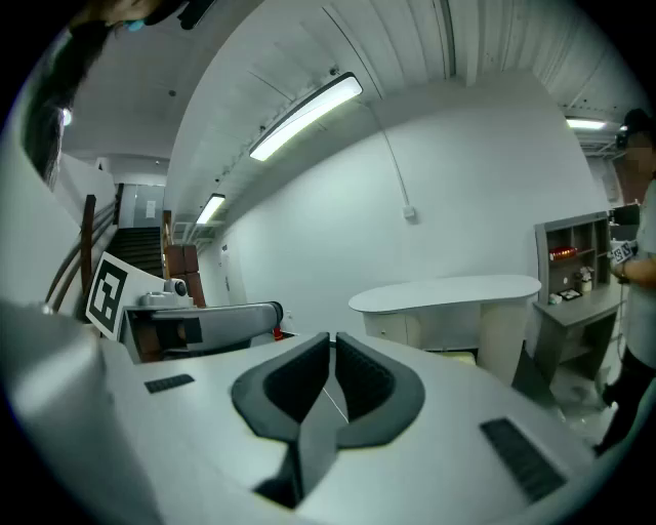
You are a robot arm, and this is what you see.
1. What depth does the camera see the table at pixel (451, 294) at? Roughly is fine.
73 centimeters
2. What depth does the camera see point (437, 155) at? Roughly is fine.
97 centimeters
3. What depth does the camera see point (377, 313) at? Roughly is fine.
80 centimeters
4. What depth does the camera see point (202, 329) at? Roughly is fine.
9 centimeters
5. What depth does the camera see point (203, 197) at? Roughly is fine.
233 centimeters
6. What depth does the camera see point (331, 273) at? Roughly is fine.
165 centimeters
